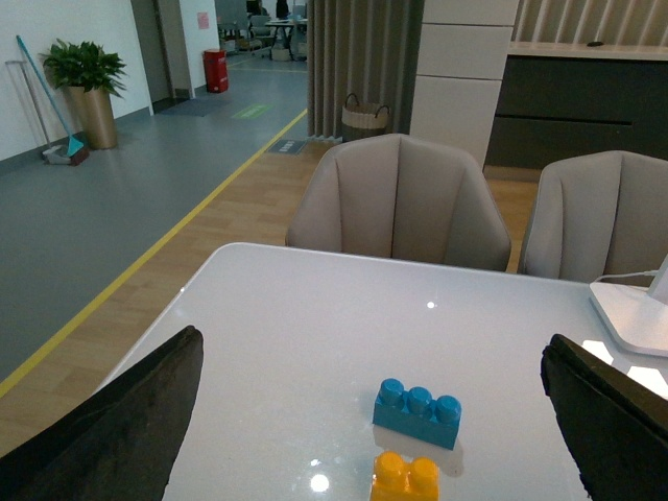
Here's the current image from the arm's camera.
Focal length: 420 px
Query: Do you see a yellow block anywhere? Answer yes or no.
Result: Yes.
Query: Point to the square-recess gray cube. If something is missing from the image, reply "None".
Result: None
Query: Please compute the straight-line distance between the spot at (418, 482) and the spot at (386, 159). (in inches) Roughly is fine.
Result: About 24 inches.
Query: Pick the farther one: the spot at (315, 440) or the spot at (398, 359).
Result: The spot at (398, 359).
